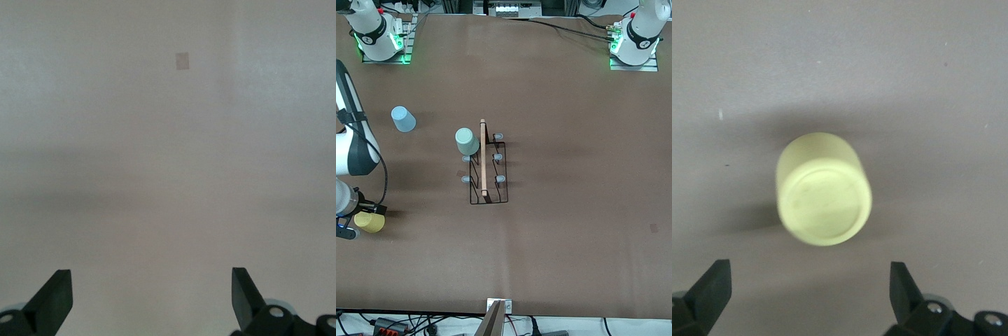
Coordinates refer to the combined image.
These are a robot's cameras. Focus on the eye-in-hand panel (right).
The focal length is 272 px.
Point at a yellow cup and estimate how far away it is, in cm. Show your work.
Location: (824, 191)
Edge pixels: (776, 194), (869, 184)
Size in the image = √((869 - 776)² + (194 - 184)²) = 94 px
Actual size ≈ 5.7 cm
Distance = focal length × actual size / size in the image = 272 × 5.7 / 94 = 16.5 cm
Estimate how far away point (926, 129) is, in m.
0.245
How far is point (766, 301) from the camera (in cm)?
26.5
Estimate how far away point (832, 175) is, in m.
0.156
